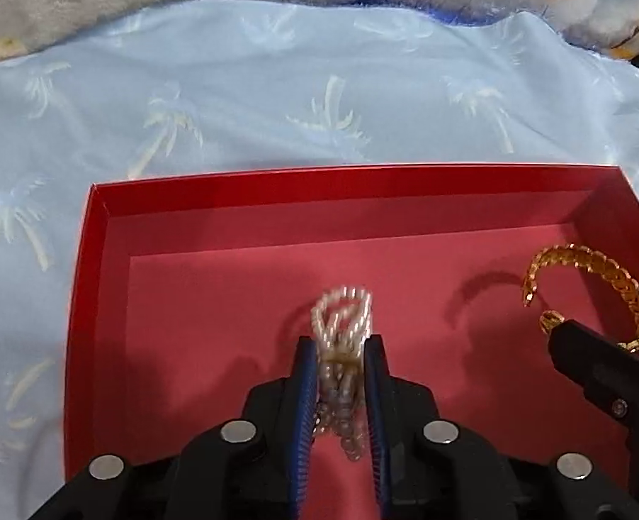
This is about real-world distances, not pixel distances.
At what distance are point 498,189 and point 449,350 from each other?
0.074 meters

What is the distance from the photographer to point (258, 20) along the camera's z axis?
246mm

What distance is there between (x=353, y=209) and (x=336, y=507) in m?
0.117

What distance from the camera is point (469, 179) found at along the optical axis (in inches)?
6.75

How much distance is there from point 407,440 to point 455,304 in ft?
0.391

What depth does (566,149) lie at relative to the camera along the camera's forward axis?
8.58 inches

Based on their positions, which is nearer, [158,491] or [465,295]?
[158,491]

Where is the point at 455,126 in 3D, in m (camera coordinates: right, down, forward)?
(0.071, -0.069, 0.212)

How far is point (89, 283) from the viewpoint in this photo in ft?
0.439

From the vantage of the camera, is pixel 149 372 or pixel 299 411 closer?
pixel 299 411

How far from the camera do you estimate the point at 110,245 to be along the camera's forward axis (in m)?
0.156

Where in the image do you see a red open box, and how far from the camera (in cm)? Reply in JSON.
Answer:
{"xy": [105, 313], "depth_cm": 14.7}

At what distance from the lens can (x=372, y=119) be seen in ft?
0.690

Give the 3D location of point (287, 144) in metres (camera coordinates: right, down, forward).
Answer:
(-0.016, -0.055, 0.201)

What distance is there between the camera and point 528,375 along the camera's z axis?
17.2 cm

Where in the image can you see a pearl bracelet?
[341,321]

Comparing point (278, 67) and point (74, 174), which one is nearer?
point (74, 174)

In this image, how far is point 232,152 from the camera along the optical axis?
0.657 ft
